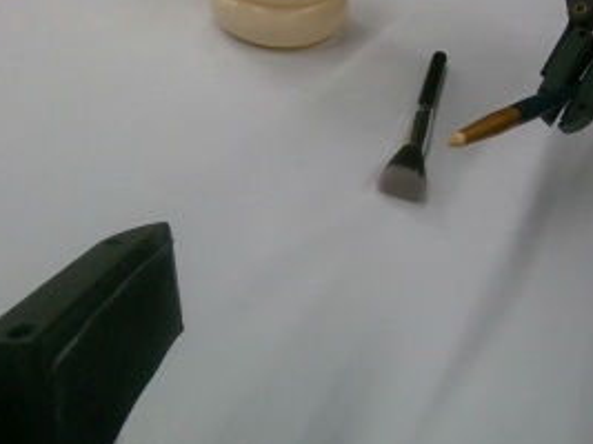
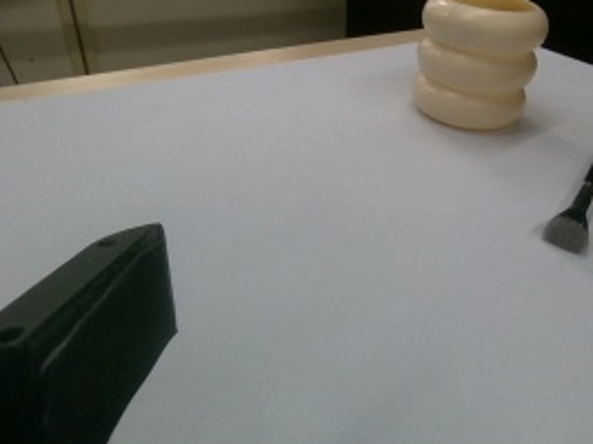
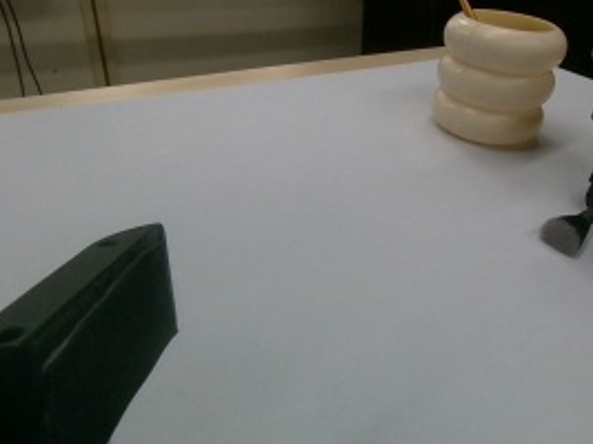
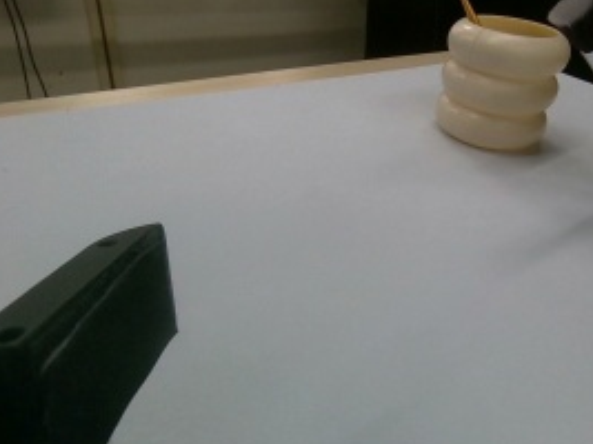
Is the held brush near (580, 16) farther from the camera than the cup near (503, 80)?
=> No.
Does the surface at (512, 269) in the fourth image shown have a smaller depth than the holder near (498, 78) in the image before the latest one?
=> Yes.
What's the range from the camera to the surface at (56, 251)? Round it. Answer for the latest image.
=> 0.28 m.
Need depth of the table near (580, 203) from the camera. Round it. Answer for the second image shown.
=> 0.29 m.
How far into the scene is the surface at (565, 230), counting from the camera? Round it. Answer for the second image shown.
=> 0.27 m.
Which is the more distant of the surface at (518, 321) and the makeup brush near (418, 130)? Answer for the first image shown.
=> The makeup brush near (418, 130).
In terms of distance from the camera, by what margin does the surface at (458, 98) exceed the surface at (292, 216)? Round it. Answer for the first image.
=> 0.07 m.
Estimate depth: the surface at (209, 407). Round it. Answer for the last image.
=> 0.20 m.
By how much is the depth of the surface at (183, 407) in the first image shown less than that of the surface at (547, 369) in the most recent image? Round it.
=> 0.03 m.
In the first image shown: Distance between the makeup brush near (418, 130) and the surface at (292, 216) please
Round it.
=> 0.10 m.
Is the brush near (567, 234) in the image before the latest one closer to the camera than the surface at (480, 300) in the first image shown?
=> No.
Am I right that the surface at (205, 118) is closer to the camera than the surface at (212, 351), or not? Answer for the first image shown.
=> No.
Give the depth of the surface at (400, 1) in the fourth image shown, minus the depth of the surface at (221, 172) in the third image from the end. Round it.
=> 1.04 m.
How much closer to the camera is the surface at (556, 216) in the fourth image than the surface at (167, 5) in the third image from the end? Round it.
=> 1.18 m.
